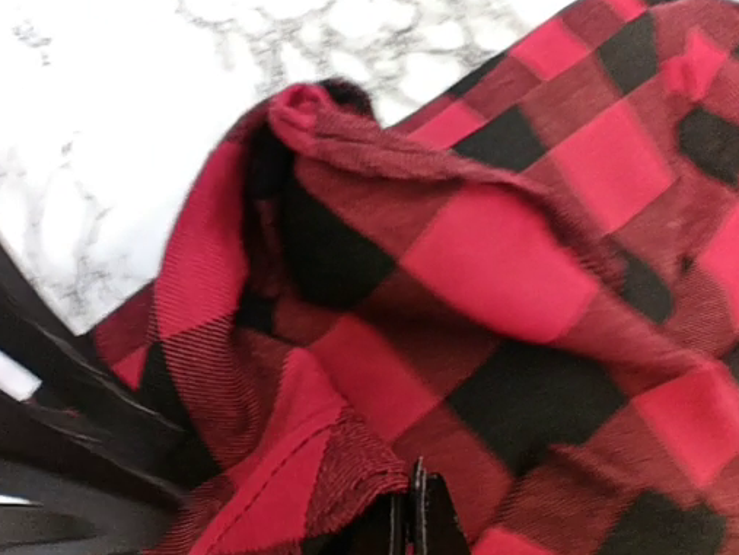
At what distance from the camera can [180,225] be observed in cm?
11.0

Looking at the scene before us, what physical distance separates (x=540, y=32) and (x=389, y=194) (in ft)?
0.506

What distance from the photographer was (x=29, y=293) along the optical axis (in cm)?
7.1

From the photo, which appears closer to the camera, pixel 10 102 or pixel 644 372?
pixel 644 372

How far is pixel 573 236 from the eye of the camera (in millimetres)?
111

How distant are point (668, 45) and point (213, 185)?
0.189 metres

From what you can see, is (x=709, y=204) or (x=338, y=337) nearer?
(x=338, y=337)

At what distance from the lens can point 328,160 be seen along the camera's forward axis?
0.348 ft

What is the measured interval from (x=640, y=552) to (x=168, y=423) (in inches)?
4.84

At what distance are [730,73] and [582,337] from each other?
0.185 m

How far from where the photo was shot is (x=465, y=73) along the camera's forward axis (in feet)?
0.688

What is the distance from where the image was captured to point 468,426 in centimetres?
12.5

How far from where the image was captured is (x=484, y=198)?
108 mm

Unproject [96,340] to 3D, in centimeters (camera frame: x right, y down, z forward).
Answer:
(-8.9, 2.1, 14.7)

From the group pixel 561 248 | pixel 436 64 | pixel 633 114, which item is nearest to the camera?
pixel 561 248

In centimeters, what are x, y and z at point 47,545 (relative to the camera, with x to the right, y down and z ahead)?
(-5.4, 4.6, 6.5)

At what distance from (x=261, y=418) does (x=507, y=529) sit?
0.069 meters

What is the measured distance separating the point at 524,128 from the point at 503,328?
3.67 inches

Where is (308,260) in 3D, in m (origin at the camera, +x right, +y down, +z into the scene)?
(-0.016, -0.005, 0.132)

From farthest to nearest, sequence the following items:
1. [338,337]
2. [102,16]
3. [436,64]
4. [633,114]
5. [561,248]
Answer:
[102,16]
[436,64]
[633,114]
[338,337]
[561,248]

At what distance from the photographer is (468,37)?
8.55 inches

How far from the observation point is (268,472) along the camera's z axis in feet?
0.304

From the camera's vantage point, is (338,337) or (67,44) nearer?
(338,337)
